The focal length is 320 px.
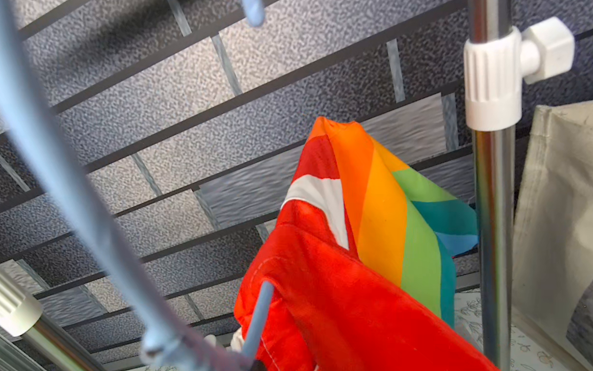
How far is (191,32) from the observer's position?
0.367 meters

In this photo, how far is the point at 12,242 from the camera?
18.57 inches

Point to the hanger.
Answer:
(50,143)

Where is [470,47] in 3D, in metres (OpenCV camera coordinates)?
(0.099, -0.075, 0.215)

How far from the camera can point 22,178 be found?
41.9 centimetres

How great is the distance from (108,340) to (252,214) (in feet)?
1.449

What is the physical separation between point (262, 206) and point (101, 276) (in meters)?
0.325

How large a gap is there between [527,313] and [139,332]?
2.111 ft

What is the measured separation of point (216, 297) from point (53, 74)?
0.425 m

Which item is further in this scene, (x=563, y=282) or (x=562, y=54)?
(x=563, y=282)

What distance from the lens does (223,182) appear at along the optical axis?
0.471 m

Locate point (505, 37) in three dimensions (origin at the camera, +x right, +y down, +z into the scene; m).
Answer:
(0.112, -0.076, 0.206)

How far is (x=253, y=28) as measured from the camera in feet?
1.238

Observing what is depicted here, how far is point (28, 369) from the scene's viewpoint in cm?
62.3

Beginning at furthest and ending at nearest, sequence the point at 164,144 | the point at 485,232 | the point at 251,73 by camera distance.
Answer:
the point at 164,144, the point at 251,73, the point at 485,232

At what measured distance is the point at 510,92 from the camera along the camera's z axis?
0.718 ft

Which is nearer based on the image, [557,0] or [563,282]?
[563,282]

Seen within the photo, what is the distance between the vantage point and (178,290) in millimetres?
570
